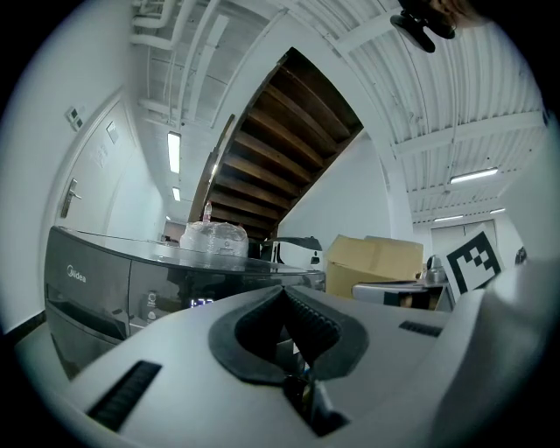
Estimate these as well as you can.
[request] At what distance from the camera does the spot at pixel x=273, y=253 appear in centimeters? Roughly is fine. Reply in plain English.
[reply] It's about 139 centimetres away.
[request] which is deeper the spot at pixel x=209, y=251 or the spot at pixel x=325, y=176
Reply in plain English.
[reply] The spot at pixel x=325, y=176 is further away.
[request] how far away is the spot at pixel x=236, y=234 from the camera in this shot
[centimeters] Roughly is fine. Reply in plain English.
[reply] The depth is 107 centimetres.
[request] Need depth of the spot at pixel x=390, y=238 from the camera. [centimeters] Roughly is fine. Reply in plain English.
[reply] It's roughly 104 centimetres from the lens.
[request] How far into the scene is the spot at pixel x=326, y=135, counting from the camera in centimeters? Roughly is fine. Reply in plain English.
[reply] About 139 centimetres from the camera.
